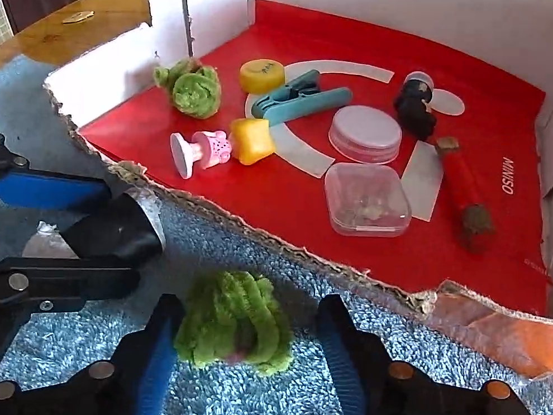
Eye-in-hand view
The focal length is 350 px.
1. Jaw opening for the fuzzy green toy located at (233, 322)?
3.3 cm
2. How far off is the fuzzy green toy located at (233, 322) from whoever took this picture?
10.1 cm
